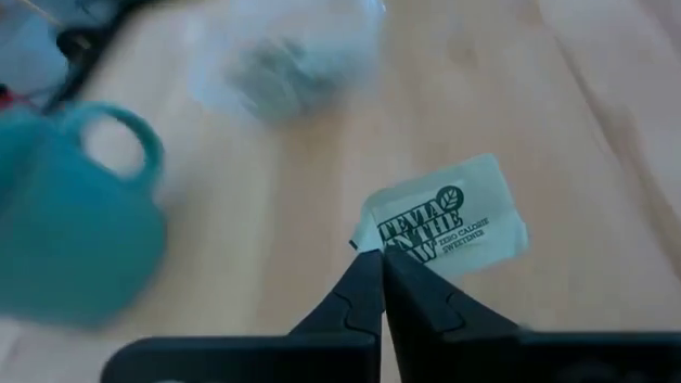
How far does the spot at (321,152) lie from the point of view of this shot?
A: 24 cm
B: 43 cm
A
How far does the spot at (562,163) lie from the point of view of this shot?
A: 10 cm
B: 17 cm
B
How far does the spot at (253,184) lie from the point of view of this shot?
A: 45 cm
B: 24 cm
B
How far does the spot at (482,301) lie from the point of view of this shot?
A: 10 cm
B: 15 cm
B
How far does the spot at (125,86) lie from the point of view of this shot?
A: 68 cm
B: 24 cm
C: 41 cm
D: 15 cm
C
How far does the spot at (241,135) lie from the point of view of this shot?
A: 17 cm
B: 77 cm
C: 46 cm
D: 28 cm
D
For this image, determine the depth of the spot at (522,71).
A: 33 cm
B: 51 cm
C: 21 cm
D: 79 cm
C
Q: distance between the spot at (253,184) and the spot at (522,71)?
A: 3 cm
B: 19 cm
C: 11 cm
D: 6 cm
B
